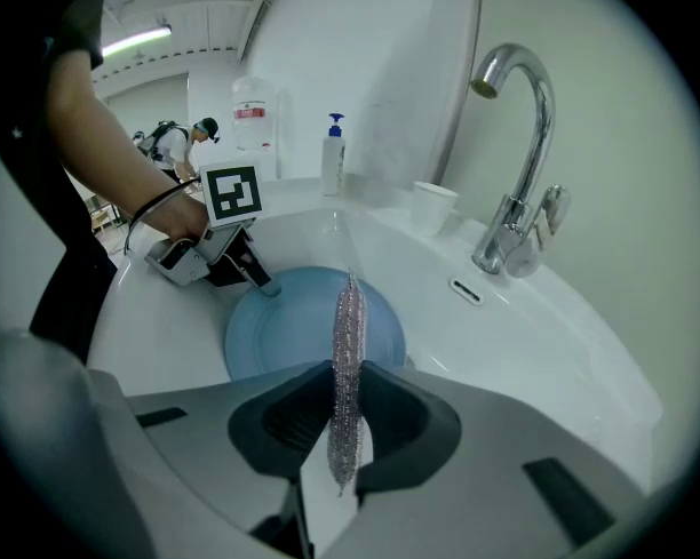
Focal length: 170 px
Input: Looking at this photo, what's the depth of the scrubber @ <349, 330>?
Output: 105 mm
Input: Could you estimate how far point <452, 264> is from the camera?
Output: 222 mm
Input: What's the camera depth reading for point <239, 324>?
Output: 211 mm
